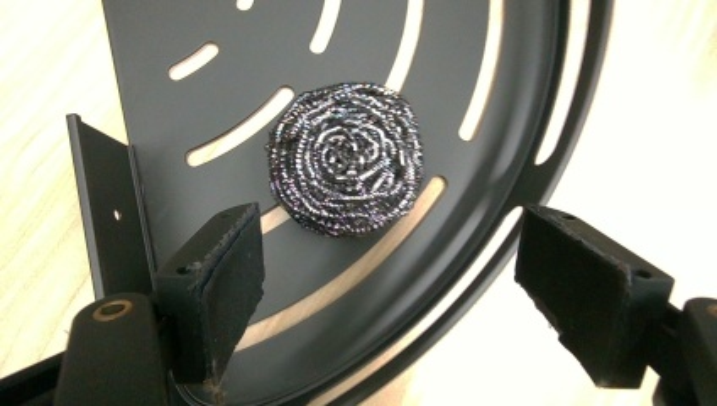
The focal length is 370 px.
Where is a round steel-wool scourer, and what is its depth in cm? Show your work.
Pixel: (347, 158)
Endpoints: (270, 169), (421, 150)
Span in pixels = √((421 − 270)² + (169 − 150)²) = 152 px
Real span ≈ 5.4 cm
Distance = focal length × real span ÷ span in pixels = 370 × 5.4 ÷ 152 = 13.1 cm
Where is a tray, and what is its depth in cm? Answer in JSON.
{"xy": [508, 51], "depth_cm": 17.8}
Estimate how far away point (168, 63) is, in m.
0.17
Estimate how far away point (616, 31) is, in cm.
18.5
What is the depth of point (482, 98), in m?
0.17
